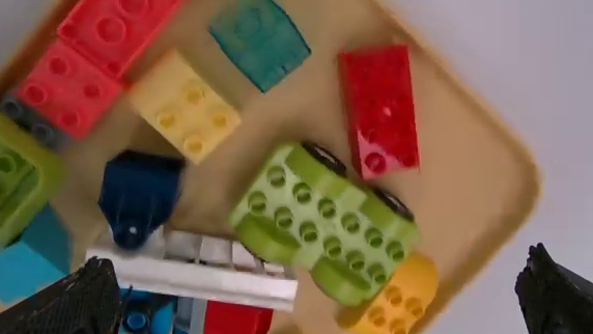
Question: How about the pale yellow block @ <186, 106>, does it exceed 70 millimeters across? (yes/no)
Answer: No.

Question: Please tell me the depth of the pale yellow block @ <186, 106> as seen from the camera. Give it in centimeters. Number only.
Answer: 19

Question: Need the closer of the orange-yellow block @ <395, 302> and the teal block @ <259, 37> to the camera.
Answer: teal block

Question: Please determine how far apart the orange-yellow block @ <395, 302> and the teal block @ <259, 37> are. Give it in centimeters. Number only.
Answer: 17

